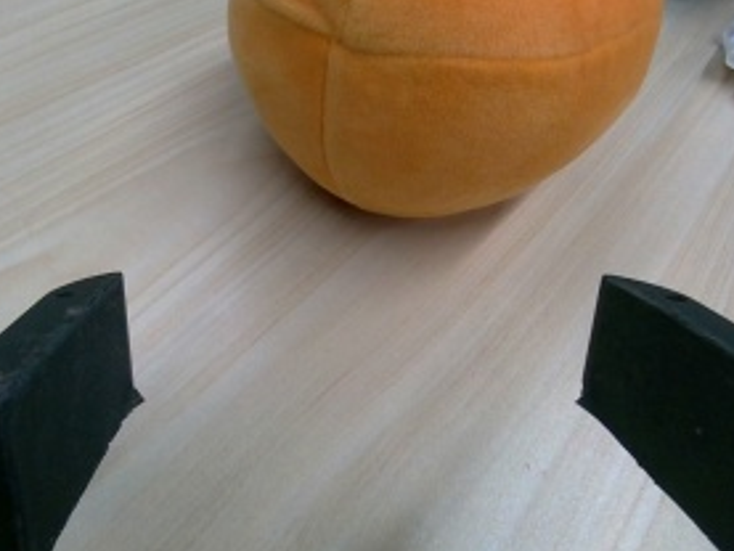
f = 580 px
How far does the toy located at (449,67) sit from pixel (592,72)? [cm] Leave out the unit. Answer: 4.1
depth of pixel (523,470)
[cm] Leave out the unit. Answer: 15.5
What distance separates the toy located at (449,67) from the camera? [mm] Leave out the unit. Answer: 140
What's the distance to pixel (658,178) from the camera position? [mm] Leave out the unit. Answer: 239
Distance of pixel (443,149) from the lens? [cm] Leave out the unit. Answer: 15.6
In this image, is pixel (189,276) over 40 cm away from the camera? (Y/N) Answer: N
